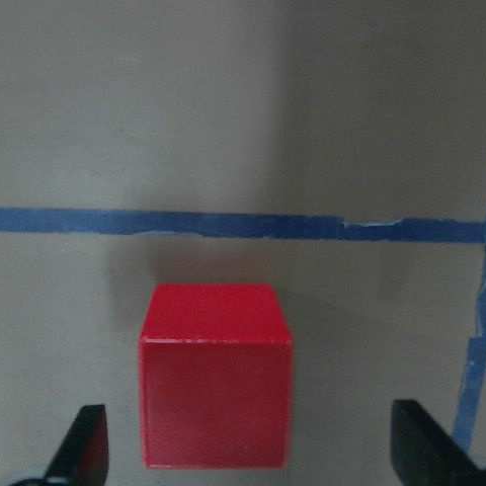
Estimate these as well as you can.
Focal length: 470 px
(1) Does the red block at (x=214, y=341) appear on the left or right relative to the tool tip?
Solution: Left, judging by the image.
